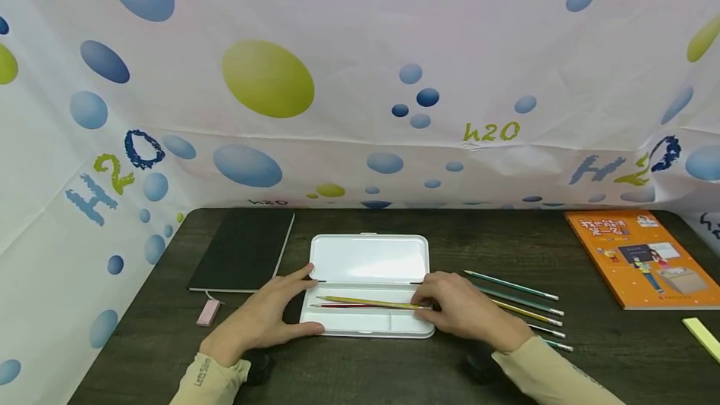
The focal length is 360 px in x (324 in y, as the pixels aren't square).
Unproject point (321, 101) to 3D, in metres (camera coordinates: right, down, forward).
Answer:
(-0.053, -0.151, 0.474)

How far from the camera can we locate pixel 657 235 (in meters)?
0.652

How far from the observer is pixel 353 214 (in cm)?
75.8

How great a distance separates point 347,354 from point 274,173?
1.129ft

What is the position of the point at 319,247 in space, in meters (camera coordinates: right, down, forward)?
(-0.070, 0.087, 0.627)

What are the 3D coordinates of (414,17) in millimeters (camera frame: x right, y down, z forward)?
(60, -224, 378)

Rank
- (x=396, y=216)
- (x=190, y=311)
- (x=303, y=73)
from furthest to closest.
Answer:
(x=396, y=216)
(x=190, y=311)
(x=303, y=73)

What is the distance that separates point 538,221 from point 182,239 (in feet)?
2.299

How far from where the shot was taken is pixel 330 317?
1.843 feet

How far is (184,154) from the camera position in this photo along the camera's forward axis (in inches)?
24.53

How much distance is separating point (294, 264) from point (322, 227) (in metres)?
0.103

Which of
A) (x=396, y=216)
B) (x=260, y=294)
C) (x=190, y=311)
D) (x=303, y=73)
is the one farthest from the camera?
(x=396, y=216)

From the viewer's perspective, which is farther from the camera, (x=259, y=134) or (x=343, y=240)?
(x=343, y=240)

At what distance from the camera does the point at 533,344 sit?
0.431 meters

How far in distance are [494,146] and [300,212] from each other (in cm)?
41.4

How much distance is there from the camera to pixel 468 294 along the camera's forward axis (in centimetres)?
47.9

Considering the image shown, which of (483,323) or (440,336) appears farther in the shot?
(440,336)

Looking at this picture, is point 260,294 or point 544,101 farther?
point 260,294

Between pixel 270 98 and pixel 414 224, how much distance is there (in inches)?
15.52

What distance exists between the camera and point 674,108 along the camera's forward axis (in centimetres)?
49.4

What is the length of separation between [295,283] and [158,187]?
354 mm

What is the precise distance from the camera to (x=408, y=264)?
60.5 cm

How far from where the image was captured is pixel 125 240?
1.938 feet
